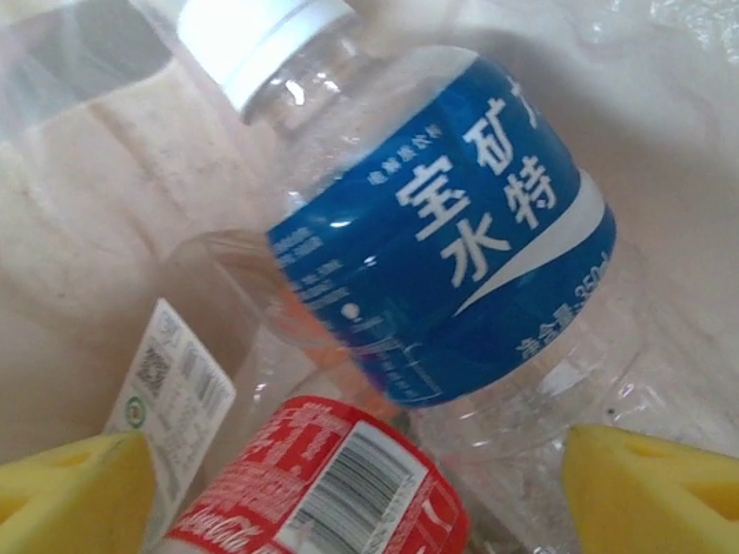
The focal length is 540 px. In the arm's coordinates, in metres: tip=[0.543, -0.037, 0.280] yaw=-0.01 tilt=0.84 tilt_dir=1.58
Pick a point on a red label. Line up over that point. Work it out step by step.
Red label: pixel (330, 496)
Going straight down, the gripper lands at: (359, 457)
Gap right in the image ≈ -0.006 m
Gap up in the image ≈ -0.007 m
Image right, in the arm's axes = (cos(yaw), sin(yaw)) = (cos(-0.01), sin(-0.01)) = (1.000, -0.010)
Image up, in the arm's axes = (-sin(yaw), cos(yaw)) = (0.010, 1.000)
Move = gap right * image right + gap up * image up = -0.006 * (1.000, -0.010) + (-0.007) * (0.010, 1.000) = (-0.006, -0.007) m
Goal = tip + move = (0.543, -0.037) + (-0.006, -0.007) = (0.537, -0.044) m
Distance to move = sqrt((-0.006)^2 + (-0.007)^2) = 0.009 m
Lined up already (within 0.02 m)? 0.009 < 0.02, so yes
